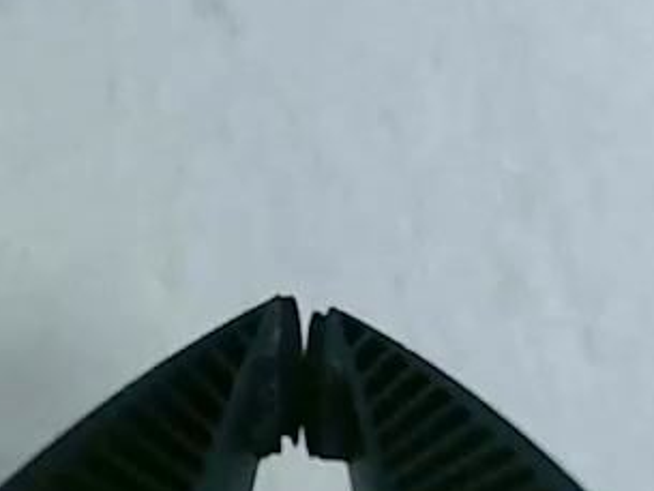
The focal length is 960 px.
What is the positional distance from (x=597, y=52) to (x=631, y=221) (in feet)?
0.155

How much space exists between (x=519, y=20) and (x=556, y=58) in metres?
0.015

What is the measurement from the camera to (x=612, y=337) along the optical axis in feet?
0.718

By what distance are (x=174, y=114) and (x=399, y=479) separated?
15.9 cm

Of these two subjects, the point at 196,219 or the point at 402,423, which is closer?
the point at 402,423

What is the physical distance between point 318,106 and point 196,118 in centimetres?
3.1

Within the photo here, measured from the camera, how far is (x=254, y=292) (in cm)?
22.6

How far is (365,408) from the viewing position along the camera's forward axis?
0.374 feet

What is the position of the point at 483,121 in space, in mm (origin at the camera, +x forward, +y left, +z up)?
(239, -39, 31)

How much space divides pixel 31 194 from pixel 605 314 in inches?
5.49

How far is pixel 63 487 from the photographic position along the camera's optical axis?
0.099 metres

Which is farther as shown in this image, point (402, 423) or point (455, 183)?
point (455, 183)

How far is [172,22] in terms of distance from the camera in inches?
9.93

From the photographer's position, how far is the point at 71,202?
23.6 centimetres

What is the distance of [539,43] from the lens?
0.246 m

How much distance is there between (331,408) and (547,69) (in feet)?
0.487

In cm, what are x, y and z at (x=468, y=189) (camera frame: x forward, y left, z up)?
(23.3, -3.4, 1.4)

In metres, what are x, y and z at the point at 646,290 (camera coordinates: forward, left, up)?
(0.223, -0.074, -0.010)

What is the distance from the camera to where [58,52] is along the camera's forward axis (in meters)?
0.250

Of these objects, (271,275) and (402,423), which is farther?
(271,275)

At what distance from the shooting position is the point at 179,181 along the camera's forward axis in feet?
0.776
